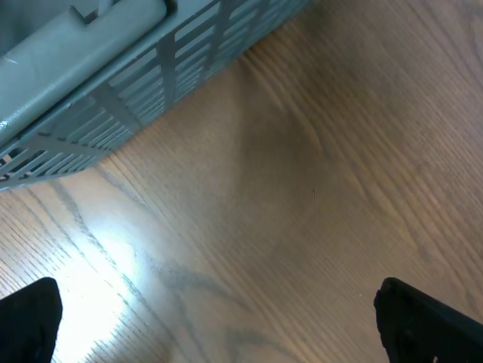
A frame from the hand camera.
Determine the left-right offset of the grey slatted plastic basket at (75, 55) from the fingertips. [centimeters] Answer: left by 3.4 cm
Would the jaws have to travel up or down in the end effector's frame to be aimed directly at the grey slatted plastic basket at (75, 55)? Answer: up
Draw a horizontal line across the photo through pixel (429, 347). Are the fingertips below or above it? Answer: above
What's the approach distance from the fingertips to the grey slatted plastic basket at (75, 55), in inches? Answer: 0.6 in
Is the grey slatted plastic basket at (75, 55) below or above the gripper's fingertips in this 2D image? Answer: above
